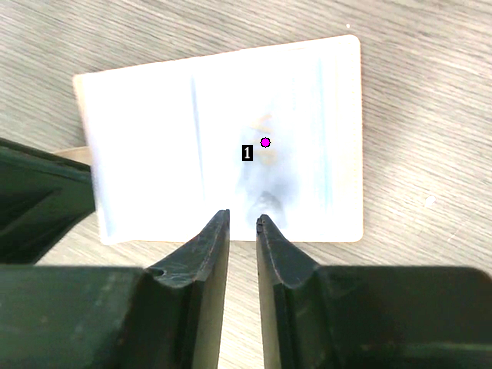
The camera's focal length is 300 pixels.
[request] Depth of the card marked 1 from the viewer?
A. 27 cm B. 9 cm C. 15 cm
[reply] C.
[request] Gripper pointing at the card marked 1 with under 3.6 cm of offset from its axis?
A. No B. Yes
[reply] B.
